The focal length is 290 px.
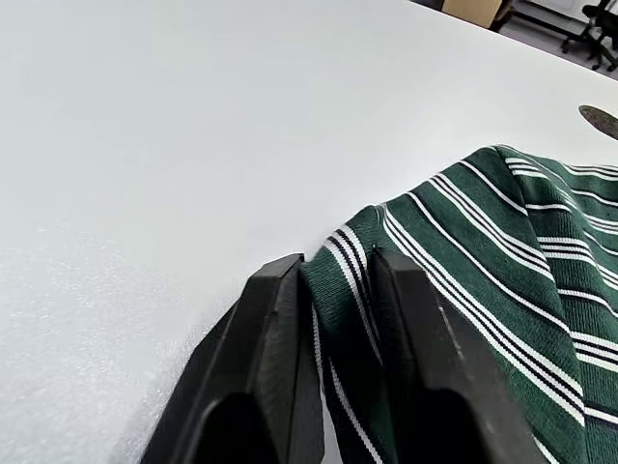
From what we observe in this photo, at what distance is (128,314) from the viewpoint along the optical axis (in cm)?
9.4

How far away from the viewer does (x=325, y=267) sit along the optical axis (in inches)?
3.54

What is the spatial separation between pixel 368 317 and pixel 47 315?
0.098 meters

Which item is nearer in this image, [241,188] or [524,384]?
[524,384]

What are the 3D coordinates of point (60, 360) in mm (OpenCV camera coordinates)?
(-75, 32, 84)

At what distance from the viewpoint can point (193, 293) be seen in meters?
0.102

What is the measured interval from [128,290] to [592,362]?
0.523ft

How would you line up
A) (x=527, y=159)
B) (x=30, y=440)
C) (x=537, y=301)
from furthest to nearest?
(x=527, y=159) → (x=537, y=301) → (x=30, y=440)

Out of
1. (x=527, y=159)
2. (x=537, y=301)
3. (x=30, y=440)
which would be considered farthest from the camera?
(x=527, y=159)

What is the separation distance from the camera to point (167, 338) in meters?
0.093

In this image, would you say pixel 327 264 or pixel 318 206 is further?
pixel 318 206

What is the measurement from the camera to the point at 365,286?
9.0 cm

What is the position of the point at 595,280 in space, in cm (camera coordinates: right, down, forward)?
(10.9, 1.3, 11.6)

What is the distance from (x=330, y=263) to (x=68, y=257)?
91mm

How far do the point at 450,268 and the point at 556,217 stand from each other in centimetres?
6.1

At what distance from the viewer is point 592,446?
8.4 centimetres

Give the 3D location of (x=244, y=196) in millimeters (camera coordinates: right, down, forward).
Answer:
(-34, -23, 131)

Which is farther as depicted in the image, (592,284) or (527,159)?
(527,159)

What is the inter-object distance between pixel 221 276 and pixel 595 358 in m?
0.134

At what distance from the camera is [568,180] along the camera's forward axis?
0.586 feet

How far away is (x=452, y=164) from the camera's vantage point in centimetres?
17.6

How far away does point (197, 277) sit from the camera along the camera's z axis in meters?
0.105

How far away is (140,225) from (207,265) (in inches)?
1.25
